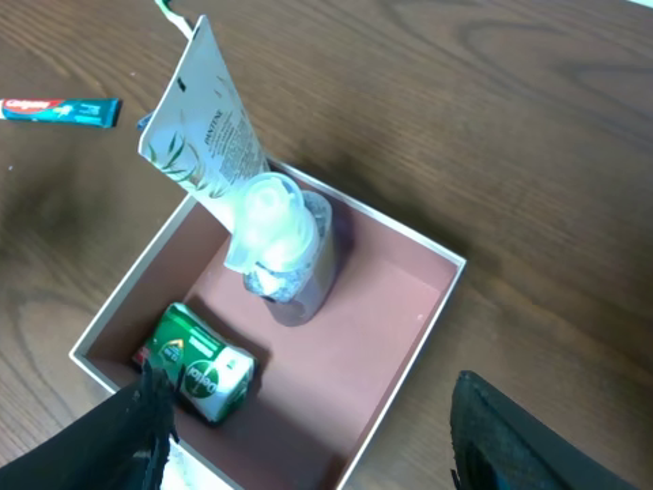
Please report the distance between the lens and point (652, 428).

about 325 millimeters

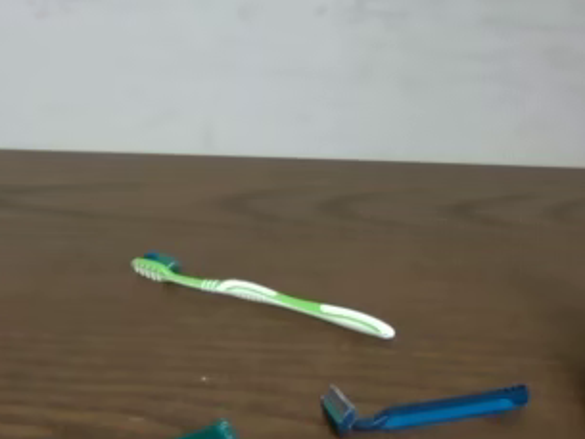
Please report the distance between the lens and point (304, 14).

about 564 millimeters

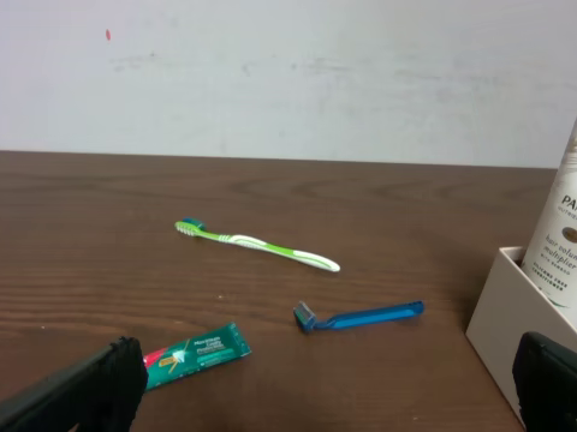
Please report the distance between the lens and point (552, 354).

about 77 millimeters

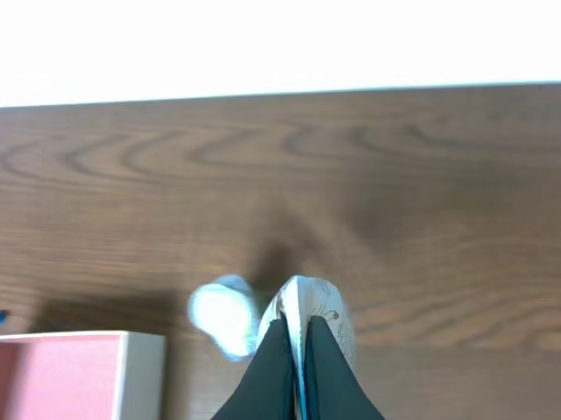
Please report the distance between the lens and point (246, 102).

about 577 millimeters

